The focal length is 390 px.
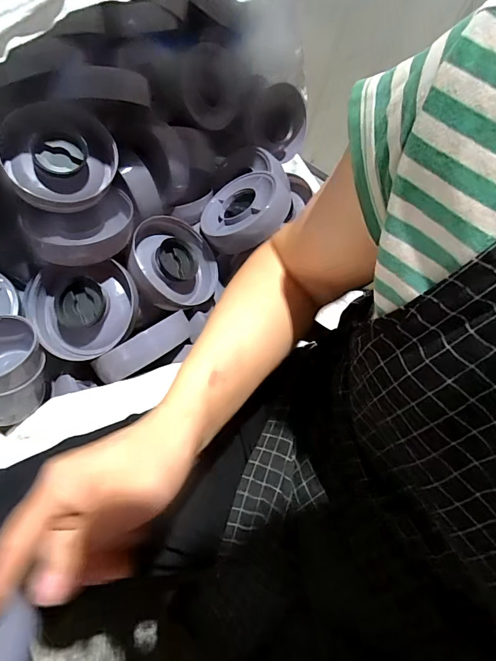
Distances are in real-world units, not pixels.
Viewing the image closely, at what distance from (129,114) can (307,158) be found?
0.470 meters

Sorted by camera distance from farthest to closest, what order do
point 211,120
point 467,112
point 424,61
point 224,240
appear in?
point 211,120, point 224,240, point 424,61, point 467,112

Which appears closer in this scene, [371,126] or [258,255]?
[371,126]

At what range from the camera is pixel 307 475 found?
396 millimetres

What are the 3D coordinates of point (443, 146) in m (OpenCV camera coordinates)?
(0.090, -0.089, 0.191)

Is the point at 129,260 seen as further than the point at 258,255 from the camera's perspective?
Yes

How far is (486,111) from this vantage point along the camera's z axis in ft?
0.584

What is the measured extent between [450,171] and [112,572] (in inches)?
11.63

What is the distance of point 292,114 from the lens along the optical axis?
2.670ft

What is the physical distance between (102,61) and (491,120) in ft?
2.328

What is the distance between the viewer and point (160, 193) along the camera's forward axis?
2.108 feet

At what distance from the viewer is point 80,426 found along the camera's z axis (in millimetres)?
502

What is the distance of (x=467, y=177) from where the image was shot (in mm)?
192

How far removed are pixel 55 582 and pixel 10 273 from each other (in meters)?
0.617

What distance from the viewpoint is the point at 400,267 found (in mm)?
234

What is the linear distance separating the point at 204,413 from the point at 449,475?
154 millimetres

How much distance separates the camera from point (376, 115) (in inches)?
8.94

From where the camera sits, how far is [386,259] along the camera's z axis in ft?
0.782

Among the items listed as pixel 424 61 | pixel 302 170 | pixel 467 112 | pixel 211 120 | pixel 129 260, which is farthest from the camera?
pixel 302 170

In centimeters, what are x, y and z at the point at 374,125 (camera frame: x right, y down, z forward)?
(7.2, -12.1, 22.9)

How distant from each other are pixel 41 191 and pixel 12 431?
0.352m

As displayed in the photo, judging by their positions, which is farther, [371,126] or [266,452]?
[266,452]

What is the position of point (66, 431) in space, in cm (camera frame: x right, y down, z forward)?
(-24.6, 13.3, 50.1)
